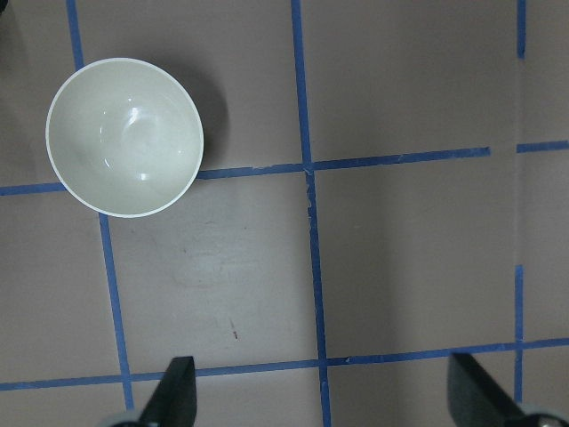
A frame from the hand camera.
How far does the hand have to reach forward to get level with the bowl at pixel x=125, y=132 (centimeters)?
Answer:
31.4
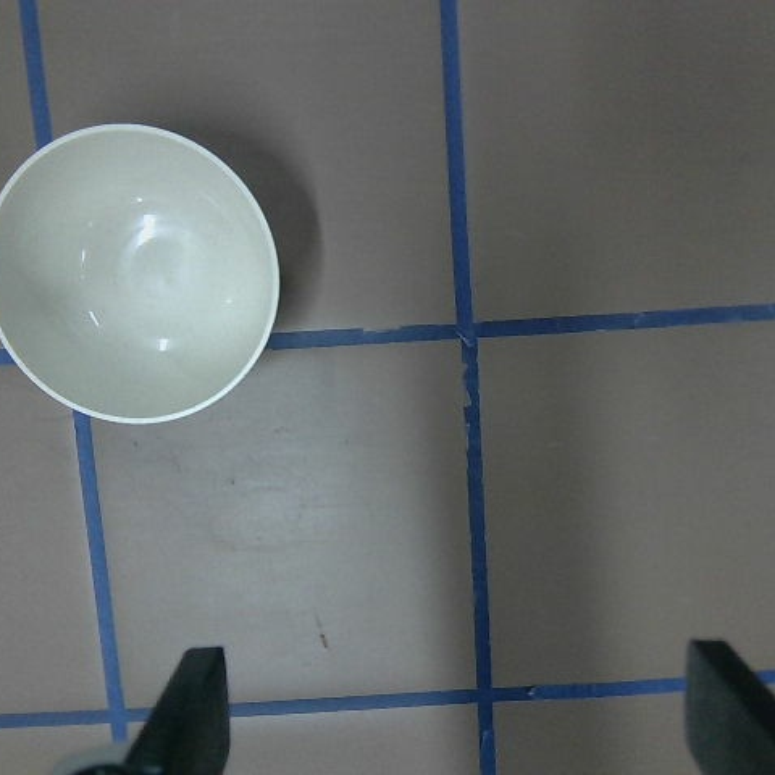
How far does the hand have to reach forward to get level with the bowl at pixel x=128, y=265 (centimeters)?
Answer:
29.9
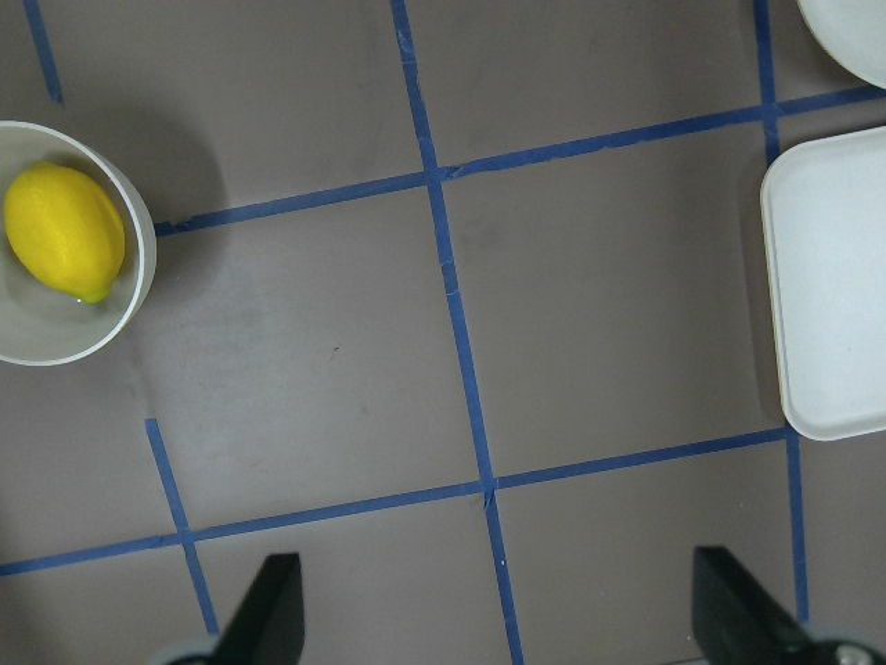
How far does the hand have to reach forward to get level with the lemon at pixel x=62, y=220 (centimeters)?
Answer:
25.7
